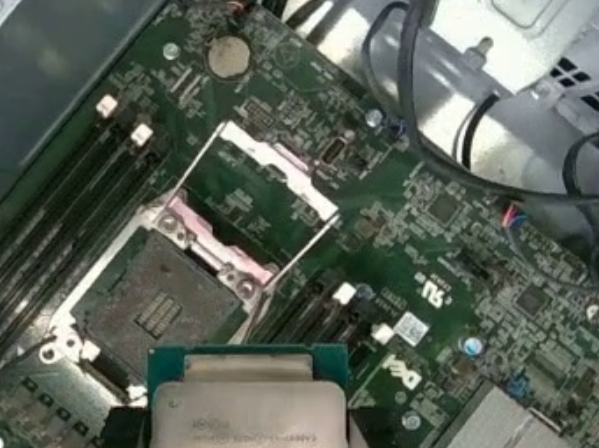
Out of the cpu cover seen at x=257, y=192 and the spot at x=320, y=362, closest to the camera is the spot at x=320, y=362.
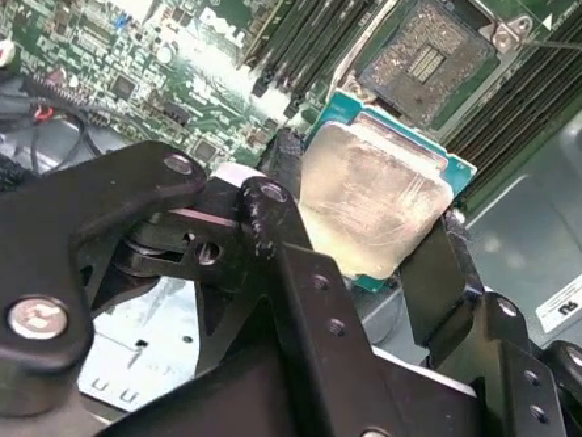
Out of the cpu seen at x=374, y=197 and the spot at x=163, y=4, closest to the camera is the cpu seen at x=374, y=197.
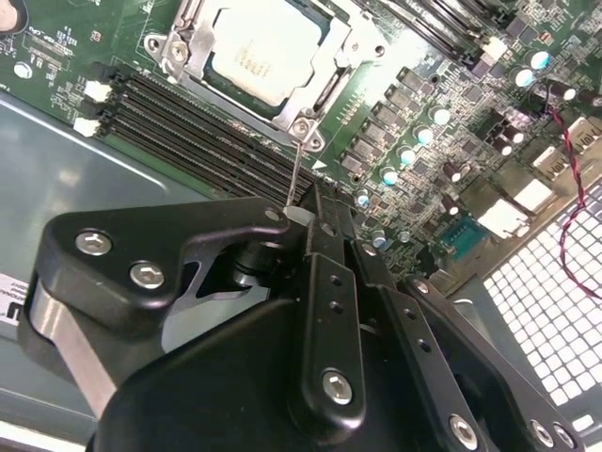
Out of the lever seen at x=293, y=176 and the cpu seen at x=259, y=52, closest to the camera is the cpu.
